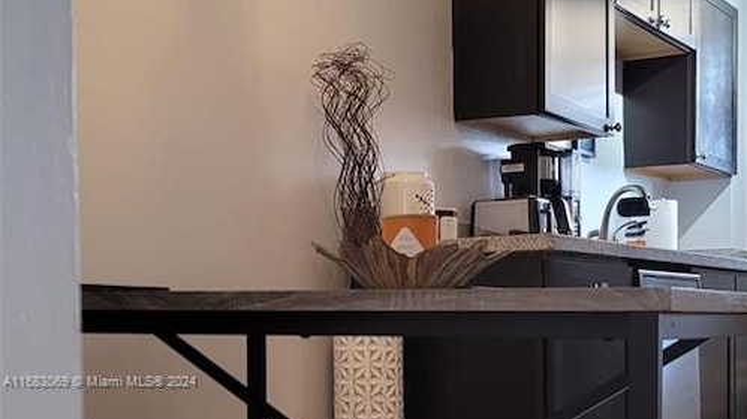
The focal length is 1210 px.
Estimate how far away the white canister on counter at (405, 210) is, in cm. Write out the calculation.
Endpoints: (409, 173), (409, 257)
Real span: about 20.9 cm
Span in the image = 257 - 173 = 84 px
Distance from the camera = focal length * real span / span in the image = 1210 * 20.9 / 84 = 301.1 cm
